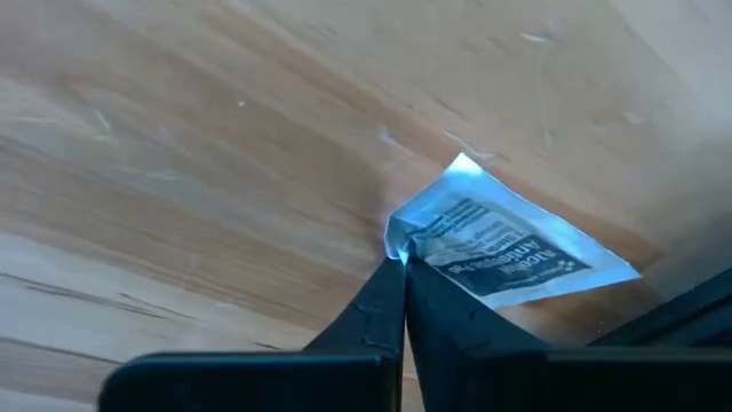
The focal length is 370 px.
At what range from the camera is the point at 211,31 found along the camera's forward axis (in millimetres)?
64

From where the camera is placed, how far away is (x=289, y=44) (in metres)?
0.066

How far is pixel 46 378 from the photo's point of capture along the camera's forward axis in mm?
127

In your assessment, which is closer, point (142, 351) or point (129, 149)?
point (129, 149)

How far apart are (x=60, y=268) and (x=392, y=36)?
3.97 inches

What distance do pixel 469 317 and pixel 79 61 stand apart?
0.275 feet

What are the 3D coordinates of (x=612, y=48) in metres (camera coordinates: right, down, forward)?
(0.046, -0.031, 0.072)

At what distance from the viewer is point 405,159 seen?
0.083 m

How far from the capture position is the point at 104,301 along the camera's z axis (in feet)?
0.341

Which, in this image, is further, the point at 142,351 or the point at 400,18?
the point at 142,351

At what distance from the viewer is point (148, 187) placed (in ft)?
0.268

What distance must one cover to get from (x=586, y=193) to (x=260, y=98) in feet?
0.268

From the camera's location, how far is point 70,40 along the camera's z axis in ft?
0.206

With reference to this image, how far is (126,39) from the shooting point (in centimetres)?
6.4

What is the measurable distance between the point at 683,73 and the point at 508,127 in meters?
0.037

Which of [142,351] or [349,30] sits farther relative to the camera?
[142,351]

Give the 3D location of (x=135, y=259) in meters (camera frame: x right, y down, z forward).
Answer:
(-0.062, 0.014, 0.095)

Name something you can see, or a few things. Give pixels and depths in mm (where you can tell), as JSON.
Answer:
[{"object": "tabletop", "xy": [172, 149], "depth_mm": 77}, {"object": "square white packet", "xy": [502, 252]}]
